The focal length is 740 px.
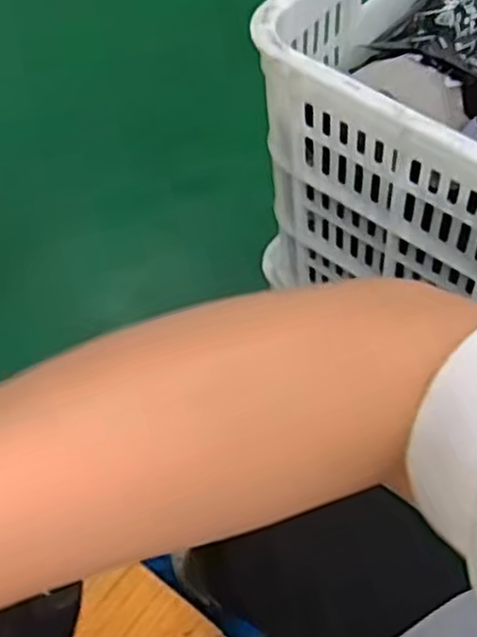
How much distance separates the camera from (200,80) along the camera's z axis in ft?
7.49

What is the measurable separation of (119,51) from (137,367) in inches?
86.88

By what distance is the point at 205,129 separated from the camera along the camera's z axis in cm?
229.8

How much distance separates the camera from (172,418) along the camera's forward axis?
10.09 inches

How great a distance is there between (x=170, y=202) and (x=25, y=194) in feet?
1.44

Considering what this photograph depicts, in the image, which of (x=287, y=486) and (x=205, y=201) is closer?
(x=287, y=486)

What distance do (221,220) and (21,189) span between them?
0.62m

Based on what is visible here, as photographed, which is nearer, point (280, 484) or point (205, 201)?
point (280, 484)

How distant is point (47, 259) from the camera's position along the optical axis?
7.853 feet

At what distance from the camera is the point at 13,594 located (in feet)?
0.76

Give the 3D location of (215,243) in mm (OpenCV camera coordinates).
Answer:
(-72, -241, 2383)

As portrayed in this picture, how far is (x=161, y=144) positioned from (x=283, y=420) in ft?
7.16

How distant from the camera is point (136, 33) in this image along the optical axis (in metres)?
2.25

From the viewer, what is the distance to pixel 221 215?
2.36 m

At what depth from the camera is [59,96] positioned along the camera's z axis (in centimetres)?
230.3

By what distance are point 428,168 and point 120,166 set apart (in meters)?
1.96

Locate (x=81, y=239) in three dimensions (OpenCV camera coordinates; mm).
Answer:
(-496, -256, 2410)

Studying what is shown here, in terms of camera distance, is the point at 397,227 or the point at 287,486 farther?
the point at 397,227

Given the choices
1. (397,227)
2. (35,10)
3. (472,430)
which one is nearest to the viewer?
(472,430)

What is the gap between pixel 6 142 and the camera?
229.9 centimetres

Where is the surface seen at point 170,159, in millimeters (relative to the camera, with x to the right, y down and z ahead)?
(-215, -503, 2348)

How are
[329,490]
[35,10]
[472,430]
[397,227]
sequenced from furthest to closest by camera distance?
[35,10]
[397,227]
[329,490]
[472,430]

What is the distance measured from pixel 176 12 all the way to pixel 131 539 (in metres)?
2.20
